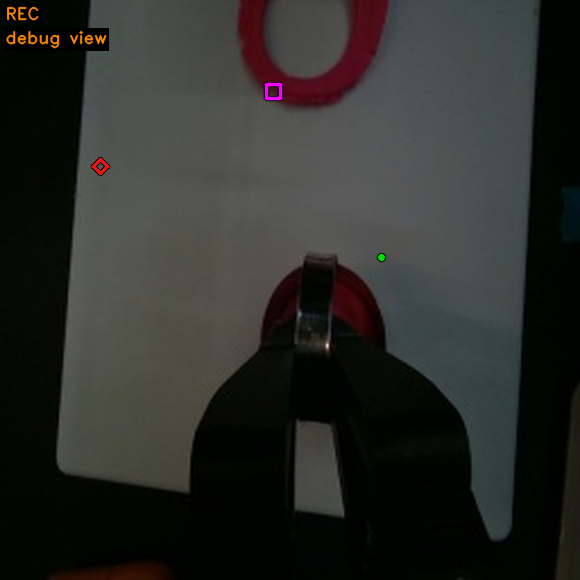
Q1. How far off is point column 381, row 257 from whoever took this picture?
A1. about 21.3 centimetres

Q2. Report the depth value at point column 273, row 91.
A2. about 21.9 centimetres

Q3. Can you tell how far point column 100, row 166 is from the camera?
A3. about 22.6 centimetres

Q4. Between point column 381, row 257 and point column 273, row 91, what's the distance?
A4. about 10.1 centimetres

